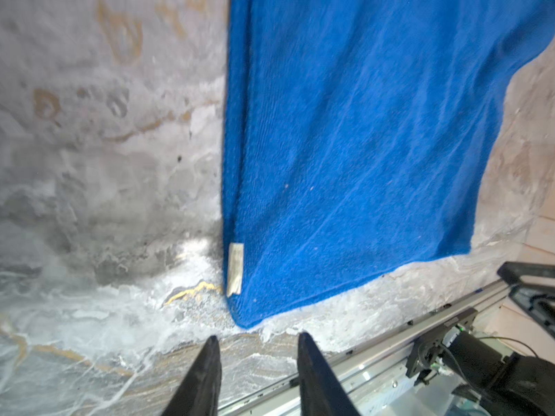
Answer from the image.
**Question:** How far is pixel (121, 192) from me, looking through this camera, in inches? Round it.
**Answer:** 4 in

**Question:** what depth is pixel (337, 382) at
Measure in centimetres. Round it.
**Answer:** 7 cm

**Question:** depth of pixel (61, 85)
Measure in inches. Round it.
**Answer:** 3 in

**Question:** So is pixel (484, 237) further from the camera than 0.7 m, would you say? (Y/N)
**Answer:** N

